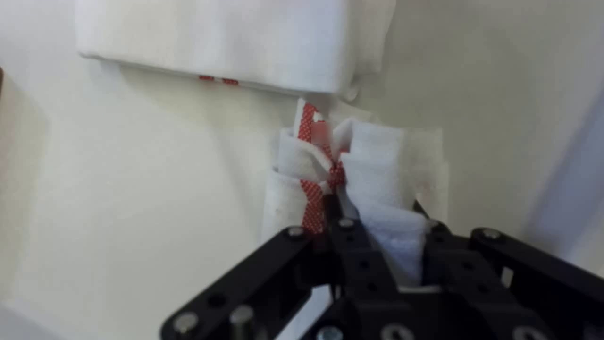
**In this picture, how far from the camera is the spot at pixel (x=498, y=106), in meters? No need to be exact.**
0.17 meters

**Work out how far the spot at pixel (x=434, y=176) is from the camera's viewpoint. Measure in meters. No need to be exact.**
0.16 meters

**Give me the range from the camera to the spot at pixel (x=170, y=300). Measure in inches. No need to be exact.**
9 inches

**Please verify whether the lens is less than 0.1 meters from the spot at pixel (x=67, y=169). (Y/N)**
N

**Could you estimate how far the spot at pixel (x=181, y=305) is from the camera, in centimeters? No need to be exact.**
23 centimeters

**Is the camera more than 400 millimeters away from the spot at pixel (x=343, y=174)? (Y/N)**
N

